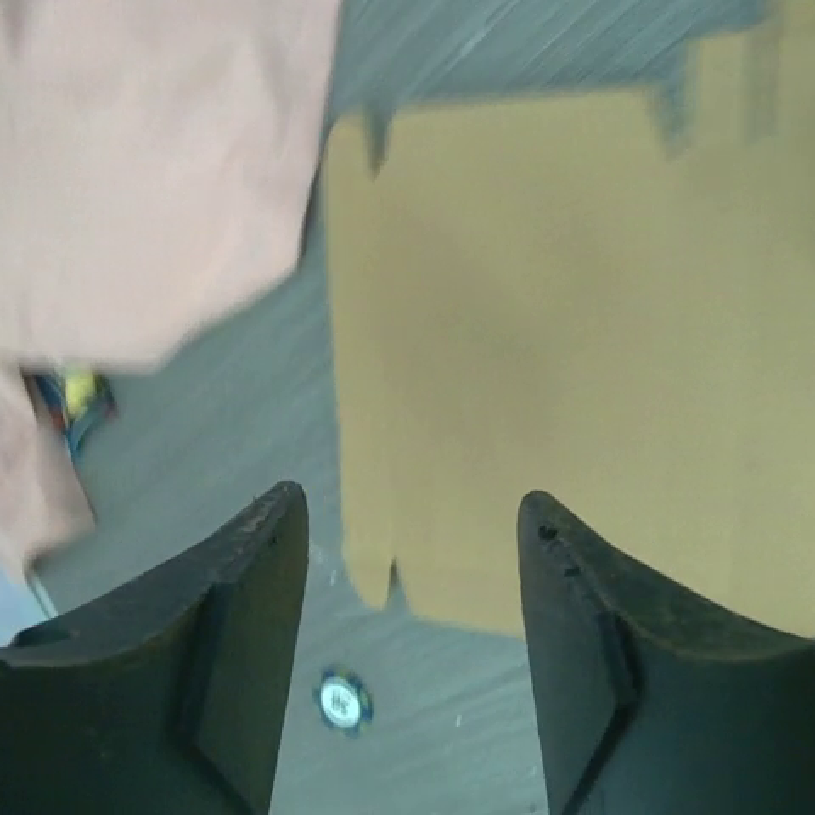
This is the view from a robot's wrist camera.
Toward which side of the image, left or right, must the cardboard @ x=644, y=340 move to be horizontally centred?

left

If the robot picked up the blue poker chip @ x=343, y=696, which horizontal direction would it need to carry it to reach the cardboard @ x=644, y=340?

right

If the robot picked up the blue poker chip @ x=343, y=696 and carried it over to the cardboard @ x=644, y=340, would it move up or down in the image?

up

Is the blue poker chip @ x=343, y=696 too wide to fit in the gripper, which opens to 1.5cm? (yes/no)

yes

